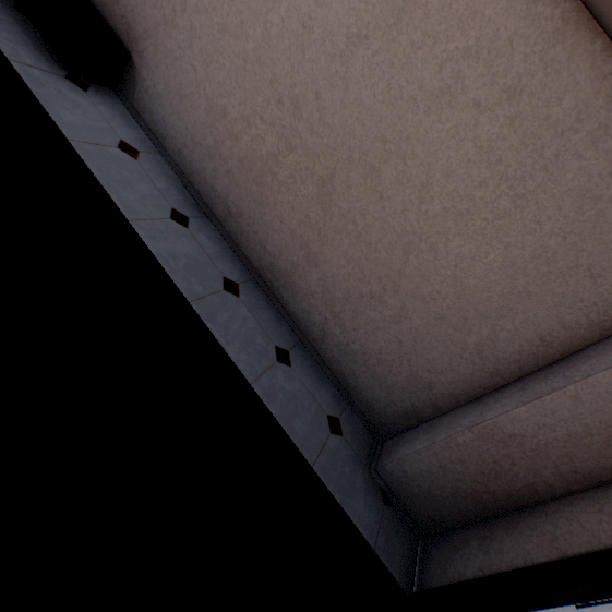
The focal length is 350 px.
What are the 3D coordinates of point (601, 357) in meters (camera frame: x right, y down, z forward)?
(1.98, 0.34, 2.26)

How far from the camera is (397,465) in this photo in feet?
9.49

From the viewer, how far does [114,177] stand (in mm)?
2771

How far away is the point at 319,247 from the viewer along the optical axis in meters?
3.09

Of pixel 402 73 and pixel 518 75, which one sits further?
pixel 402 73

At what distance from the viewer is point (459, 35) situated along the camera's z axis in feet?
7.56

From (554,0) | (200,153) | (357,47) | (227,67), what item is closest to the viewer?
(554,0)

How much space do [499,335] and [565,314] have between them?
0.47 metres

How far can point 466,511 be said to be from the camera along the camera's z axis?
9.05 feet

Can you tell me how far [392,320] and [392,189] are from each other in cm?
108

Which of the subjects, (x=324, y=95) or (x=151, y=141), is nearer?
(x=324, y=95)

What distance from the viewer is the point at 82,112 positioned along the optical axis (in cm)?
294

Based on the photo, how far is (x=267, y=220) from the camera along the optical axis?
10.5 ft

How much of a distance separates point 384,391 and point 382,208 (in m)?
1.63

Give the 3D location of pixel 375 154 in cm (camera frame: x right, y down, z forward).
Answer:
(55, -119, 271)

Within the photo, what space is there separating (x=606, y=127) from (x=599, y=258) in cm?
83

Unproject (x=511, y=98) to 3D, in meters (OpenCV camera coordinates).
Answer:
(1.38, -1.39, 2.28)

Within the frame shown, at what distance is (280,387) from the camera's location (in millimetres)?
2796

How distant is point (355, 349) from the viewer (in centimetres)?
321

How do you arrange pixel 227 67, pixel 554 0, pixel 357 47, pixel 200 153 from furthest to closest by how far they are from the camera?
pixel 200 153, pixel 227 67, pixel 357 47, pixel 554 0

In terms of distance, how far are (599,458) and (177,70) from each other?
453 centimetres

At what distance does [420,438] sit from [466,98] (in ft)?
8.62

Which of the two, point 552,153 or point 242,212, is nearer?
point 552,153
